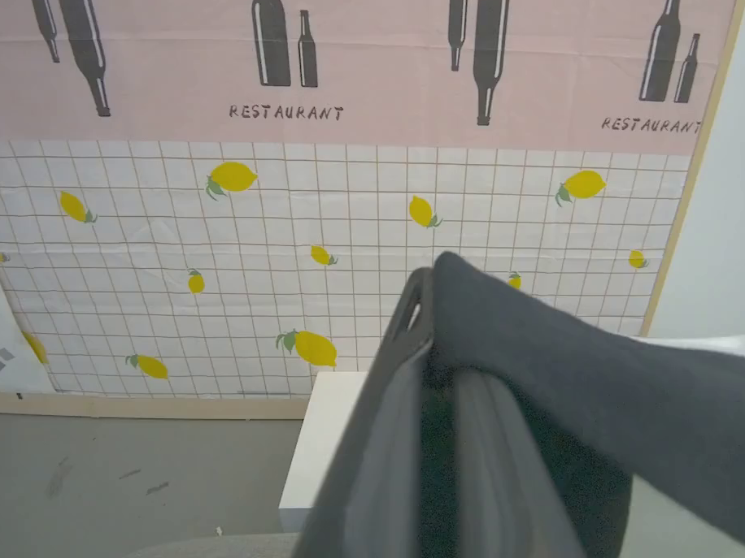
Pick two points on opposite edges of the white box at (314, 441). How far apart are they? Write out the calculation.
Physical size ≈ 28.7 cm
Endpoints: (280, 522), (344, 372)
Apparent size = √((344 - 280)² + (522 - 372)²) = 163 px
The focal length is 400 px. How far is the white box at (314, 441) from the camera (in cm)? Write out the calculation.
Distance from the camera = focal length · physical size / apparent size = 400 · 28.7 / 163 = 70.4 cm
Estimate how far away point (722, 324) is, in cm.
104.1
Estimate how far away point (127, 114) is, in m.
0.603
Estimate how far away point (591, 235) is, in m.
0.726
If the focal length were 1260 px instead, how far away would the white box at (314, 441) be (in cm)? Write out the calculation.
Distance from the camera = focal length · physical size / apparent size = 1260 · 28.7 / 163 = 221.9 cm
